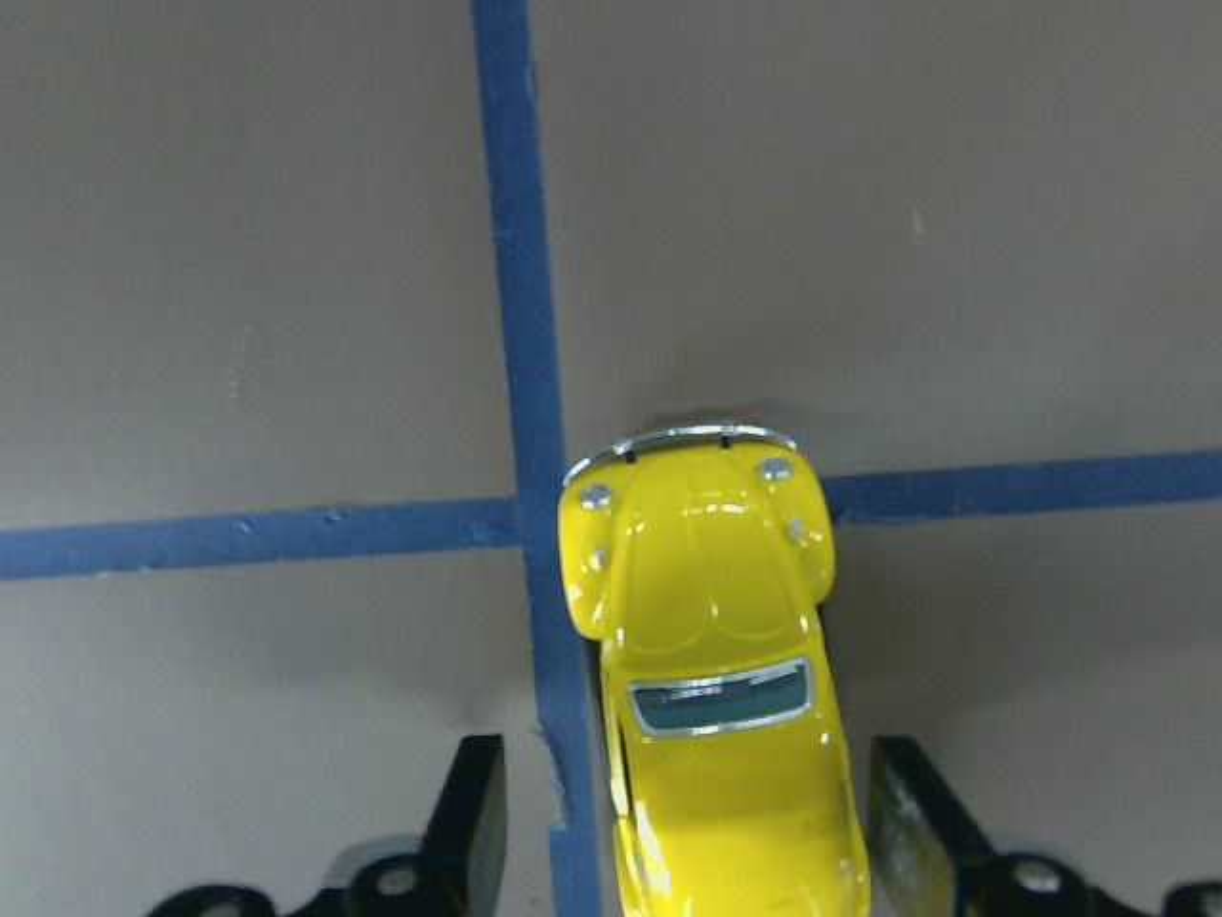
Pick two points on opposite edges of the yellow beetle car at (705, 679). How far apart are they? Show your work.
Physical size ≈ 3.7 cm
Opposite edges: (601, 691), (829, 666)
Size in pixels = sqrt((829 - 601)^2 + (691 - 666)^2) = 229 px
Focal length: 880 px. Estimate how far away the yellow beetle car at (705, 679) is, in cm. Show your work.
Depth = focal length * physical size / size in pixels = 880 * 3.7 / 229 = 14.2 cm
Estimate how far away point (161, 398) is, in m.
0.17
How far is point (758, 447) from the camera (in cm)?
15.6
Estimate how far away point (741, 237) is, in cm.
16.4
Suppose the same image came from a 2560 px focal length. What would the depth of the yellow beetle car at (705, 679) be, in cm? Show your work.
Depth = focal length * physical size / size in pixels = 2560 * 3.7 / 229 = 41.4 cm
